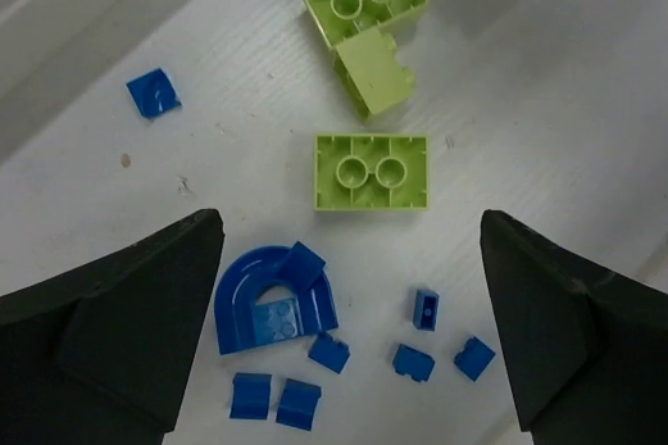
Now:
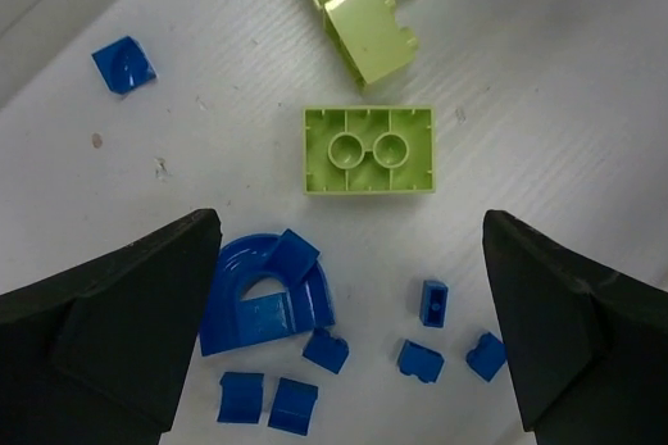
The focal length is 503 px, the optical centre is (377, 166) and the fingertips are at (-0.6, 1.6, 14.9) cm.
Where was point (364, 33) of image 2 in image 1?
[370, 71]
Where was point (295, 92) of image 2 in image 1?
[305, 121]
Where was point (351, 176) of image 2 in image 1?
[355, 195]
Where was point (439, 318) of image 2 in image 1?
[431, 323]
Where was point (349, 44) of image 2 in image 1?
[357, 79]
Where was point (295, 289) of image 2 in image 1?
[303, 295]
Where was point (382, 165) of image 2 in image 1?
[383, 185]
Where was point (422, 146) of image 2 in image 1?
[418, 170]
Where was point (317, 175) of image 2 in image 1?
[324, 193]
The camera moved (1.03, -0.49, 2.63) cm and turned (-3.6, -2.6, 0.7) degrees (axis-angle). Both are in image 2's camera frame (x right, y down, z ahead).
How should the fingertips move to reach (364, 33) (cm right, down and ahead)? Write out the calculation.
Match in image 1: (370, 71)
Lens distortion: small
Corrected for the turn = (370, 71) rotated by (3.6, 2.6, -0.7) degrees = (392, 38)
Shift in x = 392 - 364 = 28 px
Pixels from centre = 392 - 377 = 15 px
Depth = (focal length * move right - pixels from centre * move ahead) / shift = (503 * 1.03 - 15 * 2.63) / 28 = (518.09 - 39.45) / 28 = 478.64 / 28 = 17.1 cm
Right of the camera = (x - centre x) * depth / focal length = (364 - 377) * 17.1 / 503 = -0.4 cm
Down from the camera = (y - centre y) * depth / focal length = (33 - 166) * 17.1 / 503 = -4.5 cm
Offset = (right, down, depth) - fingertips = (-0.4, -4.5, 17.1) - (-0.6, 1.6, 14.9) = (0.2, -6.1, 2.2) cm
Between the fingers? no
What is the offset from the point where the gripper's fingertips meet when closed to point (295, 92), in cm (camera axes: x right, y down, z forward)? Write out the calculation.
Match in image 1: (305, 121)
Lens distortion: small
Corrected for the turn = (305, 121) rotated by (3.6, 2.6, -0.7) degrees = (327, 90)
Shift in x = 327 - 295 = 32 px
Pixels from centre = 327 - 377 = -50 px
Depth = (focal length * move right - pixels from centre * move ahead) / shift = (503 * 1.03 - (-50) * 2.63) / 32 = (518.09 - (-131.5)) / 32 = 649.59 / 32 = 20.3 cm
Right of the camera = (x - centre x) * depth / focal length = (295 - 377) * 20.3 / 503 = -3.3 cm
Down from the camera = (y - centre y) * depth / focal length = (92 - 166) * 20.3 / 503 = -3.0 cm
Offset = (right, down, depth) - fingertips = (-3.3, -3.0, 20.3) - (-0.6, 1.6, 14.9) = (-2.7, -4.6, 5.4) cm
Between the fingers? no
